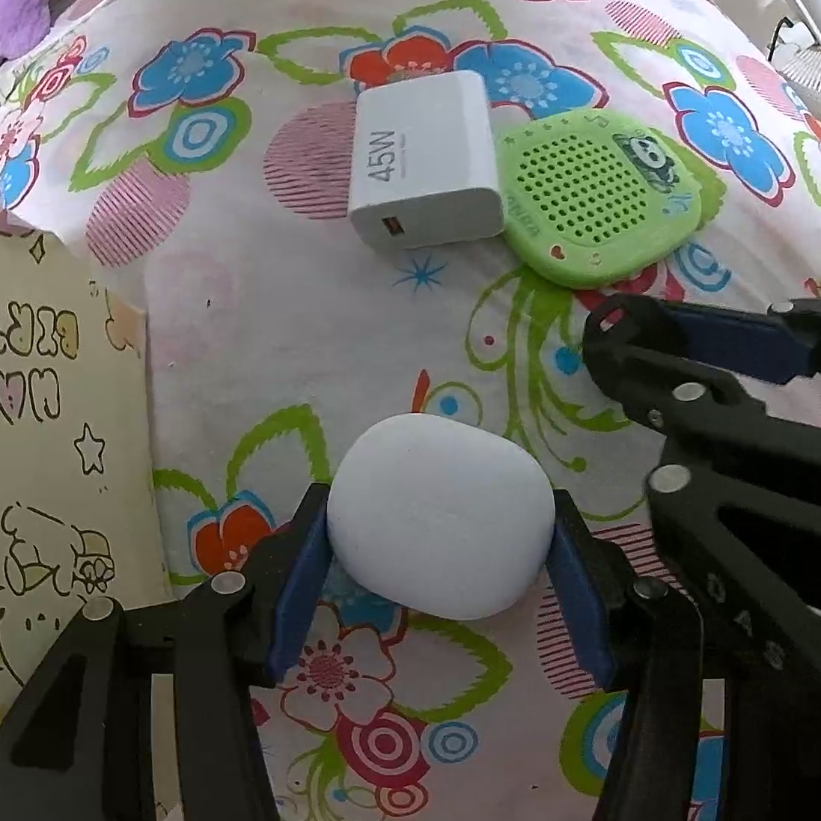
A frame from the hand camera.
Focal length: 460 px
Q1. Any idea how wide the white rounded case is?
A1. The white rounded case: about 2.1 in.

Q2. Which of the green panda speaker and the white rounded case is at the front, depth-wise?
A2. Looks like the white rounded case.

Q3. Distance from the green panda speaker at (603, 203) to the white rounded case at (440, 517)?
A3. Around 4.9 in, point to point.

